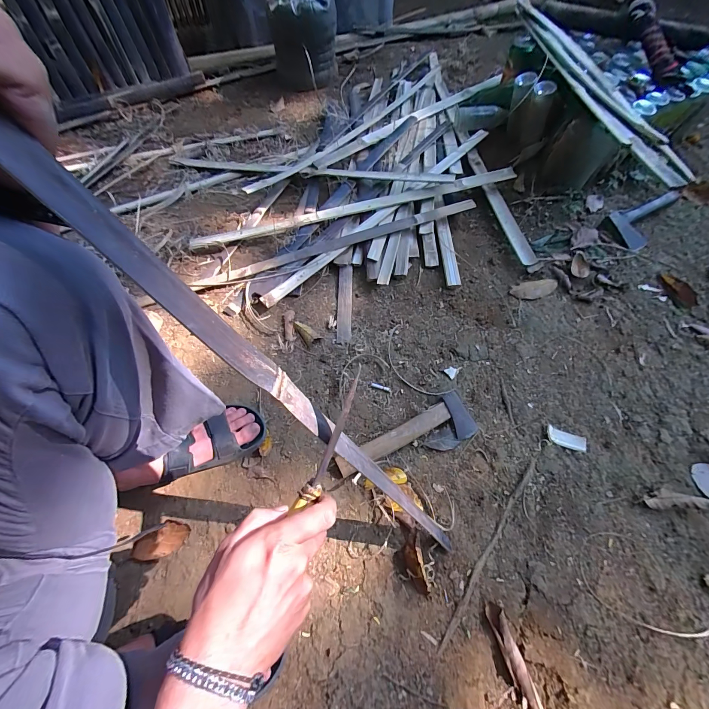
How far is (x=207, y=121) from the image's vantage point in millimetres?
1210

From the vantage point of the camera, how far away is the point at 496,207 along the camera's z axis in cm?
89.7

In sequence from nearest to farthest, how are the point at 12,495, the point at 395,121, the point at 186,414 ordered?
the point at 12,495
the point at 186,414
the point at 395,121

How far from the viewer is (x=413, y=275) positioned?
2.638 ft

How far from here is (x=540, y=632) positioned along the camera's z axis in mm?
479

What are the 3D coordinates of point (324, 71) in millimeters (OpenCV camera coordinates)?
(-116, -1097, 1241)

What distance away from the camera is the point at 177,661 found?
20.5cm

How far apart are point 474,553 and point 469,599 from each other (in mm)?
64

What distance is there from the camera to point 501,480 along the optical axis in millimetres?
583

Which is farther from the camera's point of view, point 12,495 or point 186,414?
point 186,414

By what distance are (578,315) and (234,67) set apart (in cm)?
164.4

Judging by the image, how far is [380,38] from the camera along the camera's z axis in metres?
1.508

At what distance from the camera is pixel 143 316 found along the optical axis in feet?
1.007

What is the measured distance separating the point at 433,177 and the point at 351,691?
3.543ft

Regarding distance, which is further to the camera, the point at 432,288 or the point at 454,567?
the point at 432,288

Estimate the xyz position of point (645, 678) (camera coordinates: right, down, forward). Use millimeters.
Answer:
(417, 464, 458)

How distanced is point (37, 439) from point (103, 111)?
4.930ft

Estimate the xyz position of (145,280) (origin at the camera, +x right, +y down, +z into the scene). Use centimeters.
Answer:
(-13.4, -4.8, 20.5)

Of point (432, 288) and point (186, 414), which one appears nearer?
point (186, 414)

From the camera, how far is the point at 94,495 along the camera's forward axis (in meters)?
0.364

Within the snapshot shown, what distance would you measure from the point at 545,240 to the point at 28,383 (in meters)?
1.034

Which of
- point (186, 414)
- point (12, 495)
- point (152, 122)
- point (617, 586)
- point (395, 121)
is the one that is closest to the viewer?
point (12, 495)

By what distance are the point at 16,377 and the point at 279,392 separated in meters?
0.165
